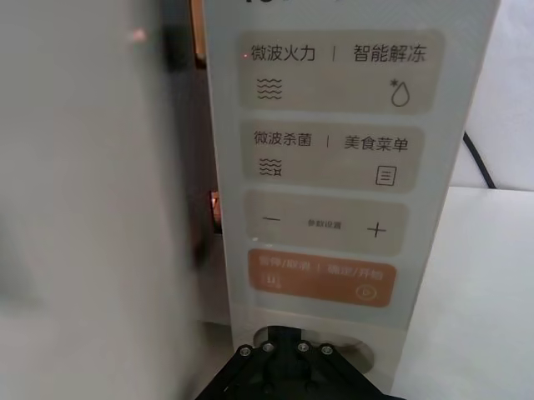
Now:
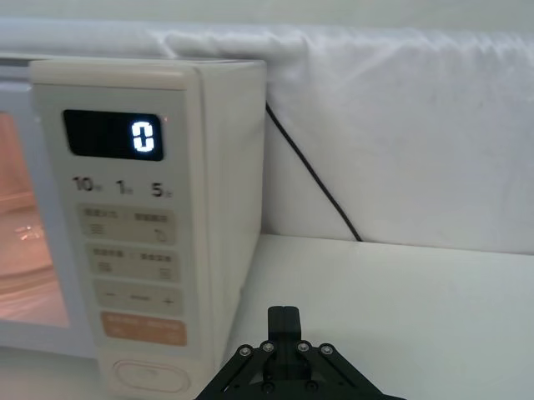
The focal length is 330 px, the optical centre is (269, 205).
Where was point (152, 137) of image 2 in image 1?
out of view
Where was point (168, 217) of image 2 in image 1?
[430, 48]
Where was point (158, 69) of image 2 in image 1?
out of view
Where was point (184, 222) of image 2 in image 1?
[461, 59]
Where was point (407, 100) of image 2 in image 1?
out of view
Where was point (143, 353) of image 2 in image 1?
[307, 317]
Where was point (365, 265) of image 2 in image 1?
[514, 217]
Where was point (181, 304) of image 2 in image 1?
[400, 235]
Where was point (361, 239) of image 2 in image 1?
[495, 186]
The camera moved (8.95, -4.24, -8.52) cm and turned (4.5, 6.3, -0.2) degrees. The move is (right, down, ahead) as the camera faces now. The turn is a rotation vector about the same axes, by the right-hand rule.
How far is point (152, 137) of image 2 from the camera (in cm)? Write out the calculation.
In image 1: out of view, so can't triangulate
Estimated depth: about 16.4 cm
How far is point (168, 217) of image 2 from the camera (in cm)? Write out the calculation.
In image 1: (430, 48)
Lens distortion: small
With the camera's turn undone = (430, 48) rotated by (-4.5, -6.3, 0.2) degrees = (383, 85)
Disparity in x = 383 - 168 = 215 px
Pixels from centre = 383 - 269 = 114 px
Depth = (focal length * move right - pixels from centre * move ahead) / disparity = (330 * 8.95 - 114 * (-8.52)) / 215 = (2953.5 - (-971.28)) / 215 = 3924.78 / 215 = 18.3 cm
